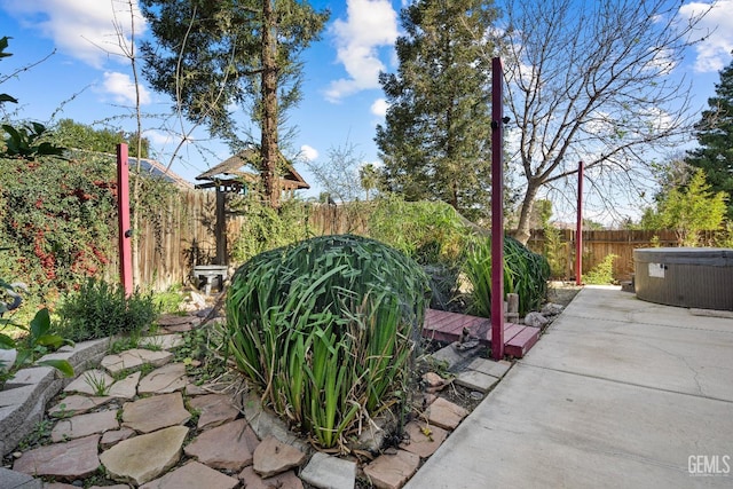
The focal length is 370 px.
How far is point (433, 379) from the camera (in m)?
2.162
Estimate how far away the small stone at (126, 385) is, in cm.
199.4
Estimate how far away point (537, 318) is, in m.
3.479
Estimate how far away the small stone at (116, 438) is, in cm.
157.5
